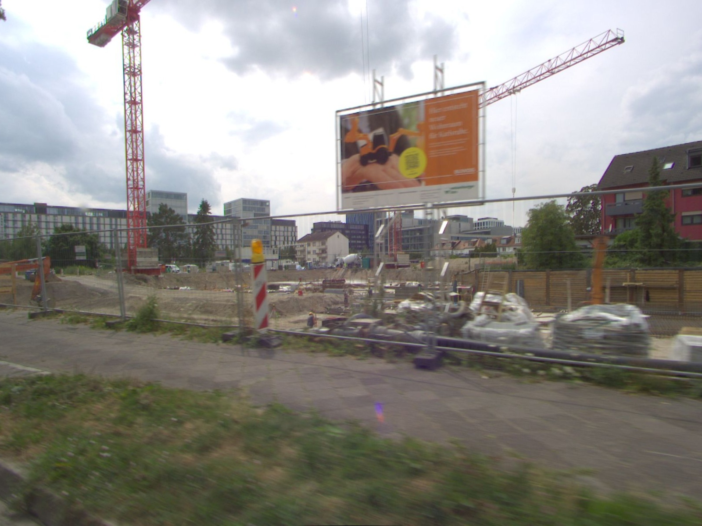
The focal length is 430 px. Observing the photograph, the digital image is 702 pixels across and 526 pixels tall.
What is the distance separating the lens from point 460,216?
5297 mm

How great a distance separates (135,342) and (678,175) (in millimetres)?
53834

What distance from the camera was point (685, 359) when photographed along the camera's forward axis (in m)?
5.51

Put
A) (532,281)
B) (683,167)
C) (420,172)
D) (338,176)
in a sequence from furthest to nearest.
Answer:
(683,167)
(532,281)
(338,176)
(420,172)

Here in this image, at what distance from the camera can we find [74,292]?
4896cm

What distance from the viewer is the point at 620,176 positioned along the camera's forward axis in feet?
164

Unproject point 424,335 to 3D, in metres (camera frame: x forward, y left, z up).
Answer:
(5.84, -1.00, -0.94)

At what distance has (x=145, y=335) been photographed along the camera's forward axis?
7991 millimetres

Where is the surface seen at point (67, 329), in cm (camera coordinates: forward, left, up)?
(877, 580, -131)

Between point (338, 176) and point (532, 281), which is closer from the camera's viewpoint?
point (338, 176)

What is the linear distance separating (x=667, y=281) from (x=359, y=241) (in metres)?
35.0

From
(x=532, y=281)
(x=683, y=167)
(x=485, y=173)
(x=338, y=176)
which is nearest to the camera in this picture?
(x=485, y=173)

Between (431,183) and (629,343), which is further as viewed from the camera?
(431,183)

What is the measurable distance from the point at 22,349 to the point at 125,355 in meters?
2.16

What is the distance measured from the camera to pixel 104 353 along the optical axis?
21.1 feet

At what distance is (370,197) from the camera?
890cm

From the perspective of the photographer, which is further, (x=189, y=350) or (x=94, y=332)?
(x=94, y=332)

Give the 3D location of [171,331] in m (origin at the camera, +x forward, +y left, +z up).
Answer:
(8.24, 3.45, -1.26)

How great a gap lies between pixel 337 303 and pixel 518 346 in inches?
1501

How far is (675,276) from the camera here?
31.9 m

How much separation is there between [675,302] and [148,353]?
122ft

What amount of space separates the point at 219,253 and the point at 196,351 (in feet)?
5.97

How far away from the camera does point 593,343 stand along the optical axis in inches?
208
